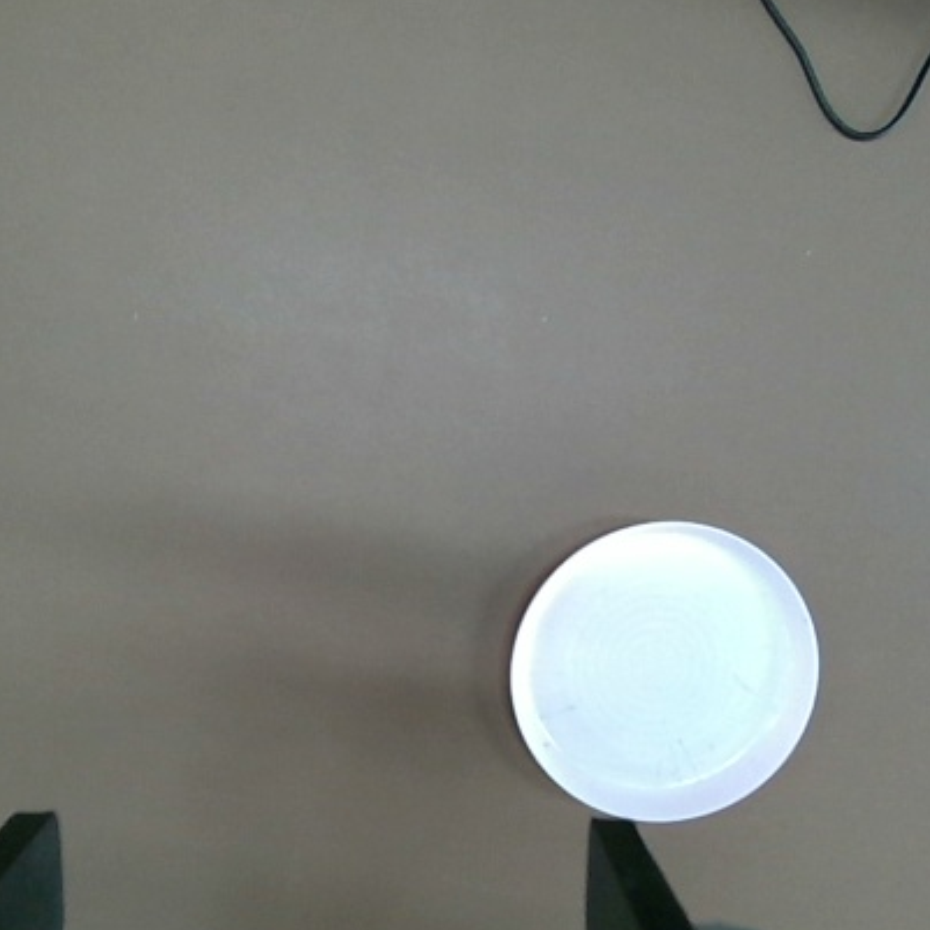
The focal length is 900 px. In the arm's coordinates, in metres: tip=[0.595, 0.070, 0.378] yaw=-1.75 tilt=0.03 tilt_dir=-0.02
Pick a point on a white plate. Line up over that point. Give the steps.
White plate: pixel (669, 655)
Where the gripper would land: (372, 558)
Offset right in the picture ≈ 0.181 m
Offset up in the picture ≈ -0.062 m
Picture right, in the arm's axes = (cos(yaw), sin(yaw)) = (cos(-1.75), sin(-1.75)) = (-0.178, -0.984)
Picture up, in the arm's axes = (-sin(yaw), cos(yaw)) = (0.984, -0.178)
Move = offset right × picture right + offset up × picture up = 0.181 × (-0.178, -0.984) + (-0.062) × (0.984, -0.178) = (-0.093, -0.167) m
New position = tip + move = (0.595, 0.070) + (-0.093, -0.167) = (0.502, -0.097) m
Distance to move = √((-0.093)² + (-0.167)²) = 0.191 m
Lined up before moving (within 0.02 m)? 0.191 ≥ 0.02, so no
